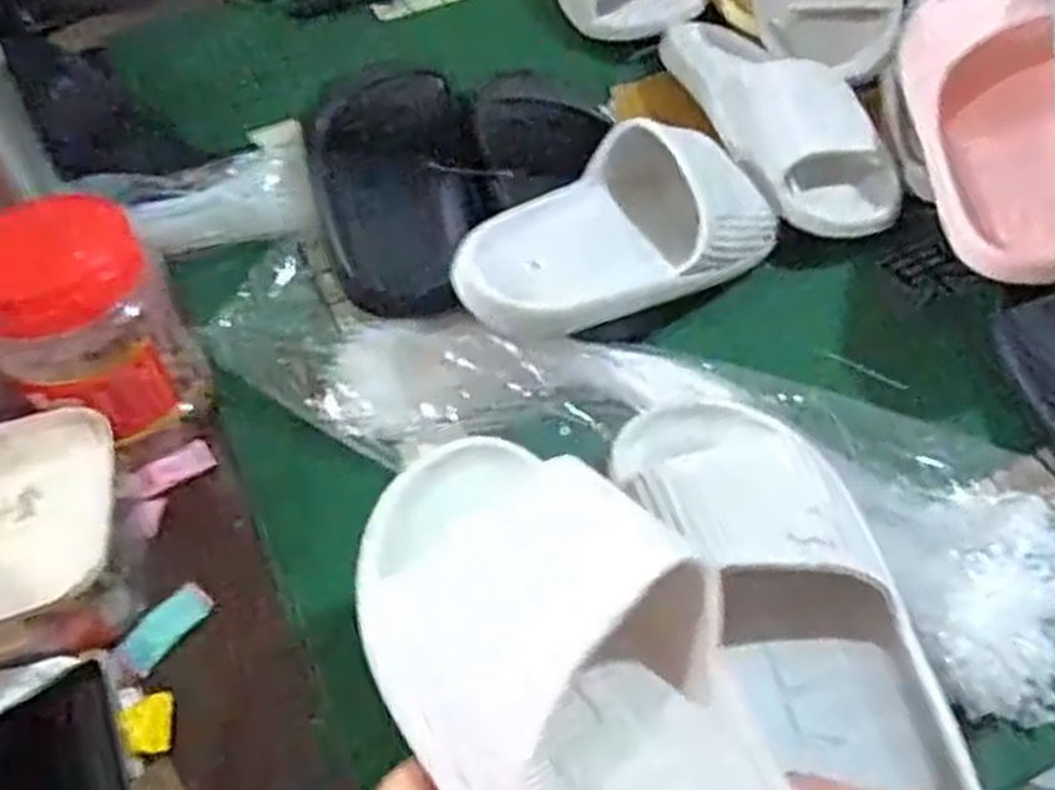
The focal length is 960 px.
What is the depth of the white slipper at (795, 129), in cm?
68.5
